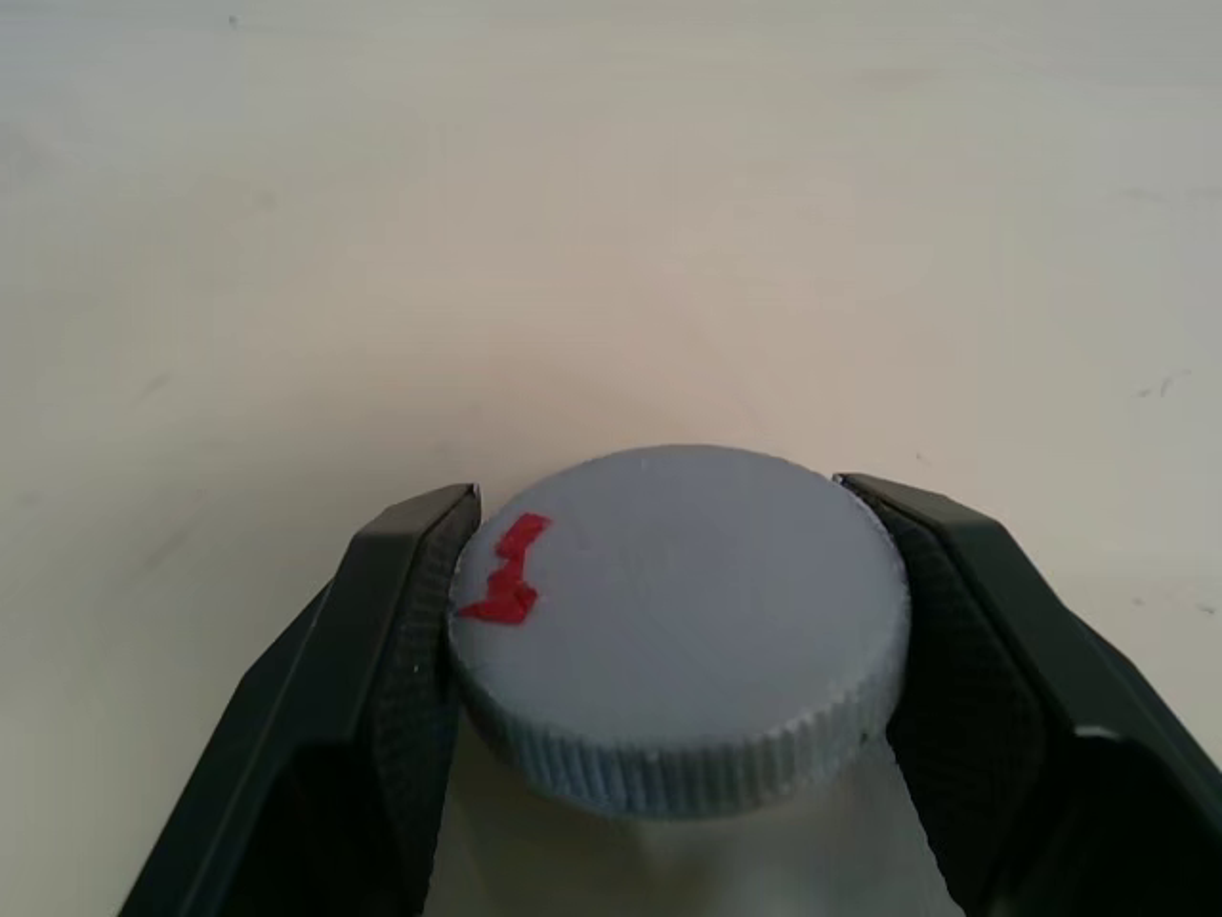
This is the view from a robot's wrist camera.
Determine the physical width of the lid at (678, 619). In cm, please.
4.5 cm
